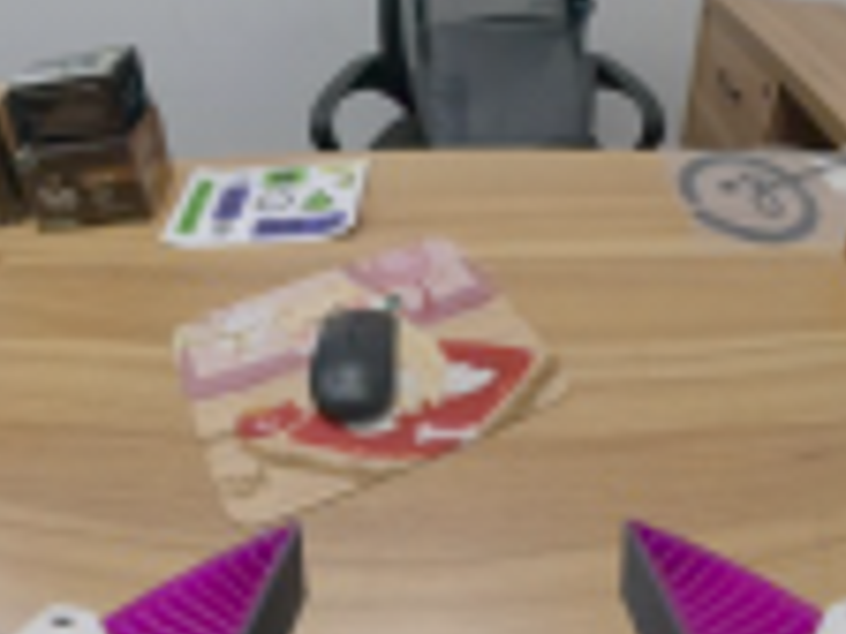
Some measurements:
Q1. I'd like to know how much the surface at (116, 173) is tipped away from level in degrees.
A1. 86 deg

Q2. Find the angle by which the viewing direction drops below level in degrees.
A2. 44 deg

